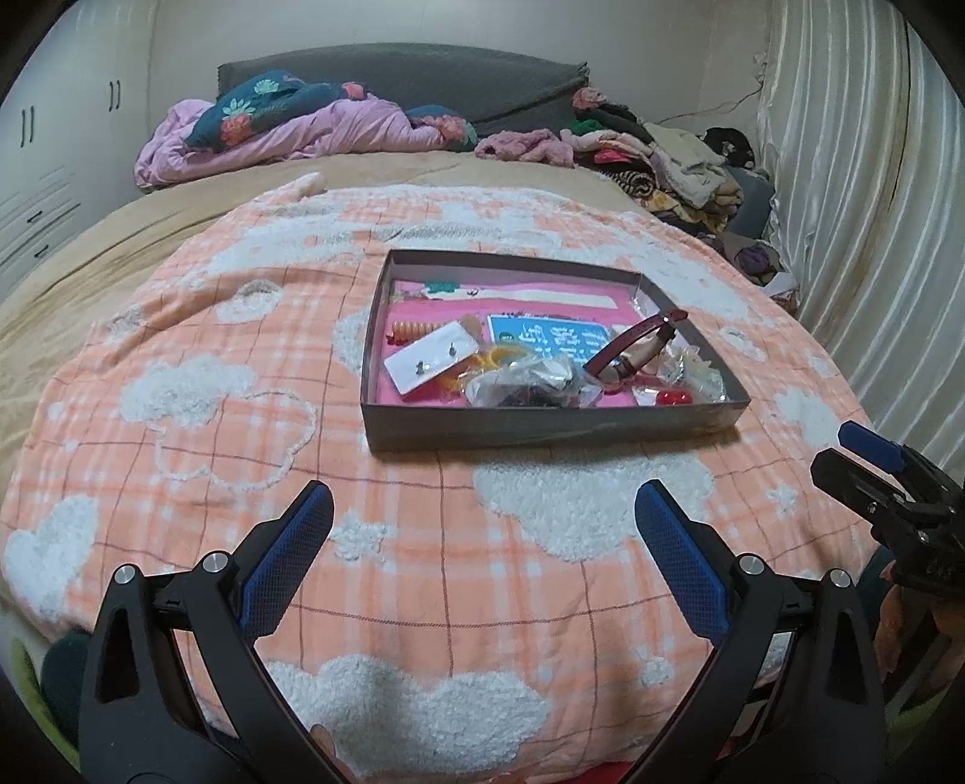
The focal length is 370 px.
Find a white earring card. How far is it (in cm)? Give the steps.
Pixel: (432, 361)
Edges: (391, 379), (469, 333)
Size in the image = √((469 - 391)² + (379 - 333)²) = 91 px
Physical size ≈ 6.5 cm
Depth = focal length · physical size / size in the image = 370 · 6.5 / 91 = 26.4 cm
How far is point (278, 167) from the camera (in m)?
1.003
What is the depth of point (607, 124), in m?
1.462
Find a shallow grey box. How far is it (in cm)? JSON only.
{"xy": [543, 425], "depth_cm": 22.4}
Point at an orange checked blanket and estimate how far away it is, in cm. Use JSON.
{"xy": [240, 435], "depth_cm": 20.6}
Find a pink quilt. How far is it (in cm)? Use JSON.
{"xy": [289, 132], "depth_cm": 104.4}
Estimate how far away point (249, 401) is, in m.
0.227
